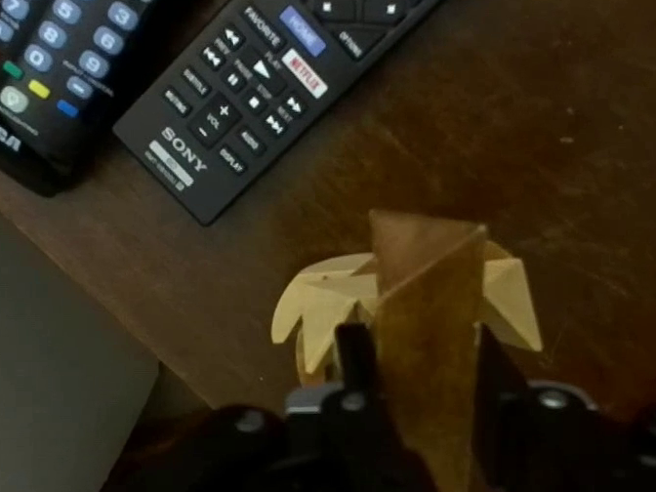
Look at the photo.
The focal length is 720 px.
Relative to the camera, the surface at (292, 317) sits at a depth of 219 millimeters.
The surface at (76, 124) appears at a camera distance of 215 millimeters.
When the surface at (319, 38) and the surface at (547, 243) are compared by camera distance, the farther is the surface at (547, 243).
The distance from the camera to the surface at (143, 233) is 253 millimeters.
Relative to the camera, the surface at (573, 344) sits at a depth of 262 millimeters.
In camera coordinates, the surface at (34, 430) has a depth of 502 millimeters.
The direct distance between the surface at (34, 430) and the surface at (143, 233) works out to 320 millimeters.
The distance of the surface at (292, 317) from the surface at (76, 124) is about 88 millimeters.
